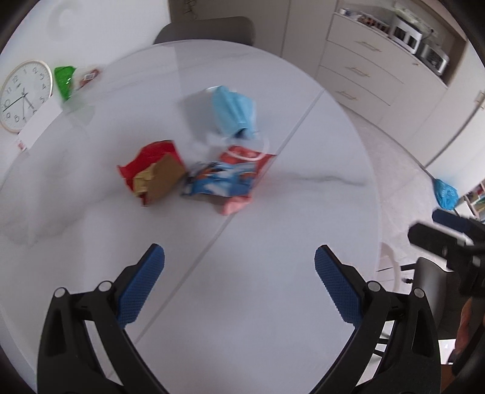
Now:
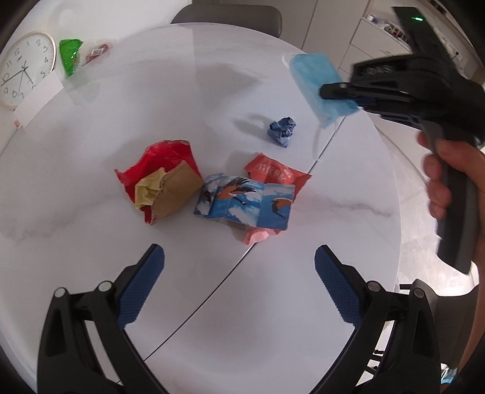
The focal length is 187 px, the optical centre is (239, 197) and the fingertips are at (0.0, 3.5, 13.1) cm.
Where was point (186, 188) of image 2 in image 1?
[173, 175]
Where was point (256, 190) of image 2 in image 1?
[227, 169]
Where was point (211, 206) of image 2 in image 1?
[192, 186]
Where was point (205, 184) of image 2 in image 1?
[188, 172]
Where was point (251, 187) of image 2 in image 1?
[223, 168]
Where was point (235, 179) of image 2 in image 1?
[210, 163]
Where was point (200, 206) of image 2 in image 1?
[185, 189]
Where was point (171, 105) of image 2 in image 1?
[159, 115]
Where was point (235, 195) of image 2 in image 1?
[210, 175]
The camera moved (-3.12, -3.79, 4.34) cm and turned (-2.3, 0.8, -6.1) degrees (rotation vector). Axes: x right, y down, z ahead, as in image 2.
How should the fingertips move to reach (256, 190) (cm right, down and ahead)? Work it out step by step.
In image 1: (227, 169)
Lens distortion: small
Corrected for the turn = (227, 169) rotated by (2.3, -0.8, 6.1) degrees = (228, 160)
Disparity in y = 160 - 190 = -30 px
Pixels from centre = 160 - 197 = -37 px
Depth = (focal length × move down - pixels from centre × move ahead) / disparity = (187 × (-3.79) - (-37) × 4.34) / (-30) = (-708.73 - (-160.58)) / (-30) = -548.15 / (-30) = 18.3 cm
Right of the camera = (x - centre x) × depth / focal length = (256 - 239) × 18.3 / 187 = 1.7 cm
Down from the camera = (y - centre y) × depth / focal length = (190 - 197) × 18.3 / 187 = -0.7 cm
From the fingertips = (right, down, depth) - fingertips = (1.7, -0.7, 18.3) - (0.0, 3.5, 13.1) = (1.7, -4.2, 5.2) cm
Is that point where the fingertips would close? no
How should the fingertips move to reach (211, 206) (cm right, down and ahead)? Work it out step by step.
In image 1: (192, 186)
Lens distortion: small
Corrected for the turn = (192, 186) rotated by (2.3, -0.8, 6.1) degrees = (191, 173)
Disparity in y = 173 - 206 = -33 px
Pixels from centre = 173 - 197 = -24 px
Depth = (focal length × move down - pixels from centre × move ahead) / disparity = (187 × (-3.79) - (-24) × 4.34) / (-33) = (-708.73 - (-104.16)) / (-33) = -604.57 / (-33) = 18.3 cm
Right of the camera = (x - centre x) × depth / focal length = (211 - 239) × 18.3 / 187 = -2.7 cm
Down from the camera = (y - centre y) × depth / focal length = (206 - 197) × 18.3 / 187 = 0.9 cm
From the fingertips = (right, down, depth) - fingertips = (-2.7, 0.9, 18.3) - (0.0, 3.5, 13.1) = (-2.7, -2.6, 5.2) cm
Is that point where the fingertips would close? no
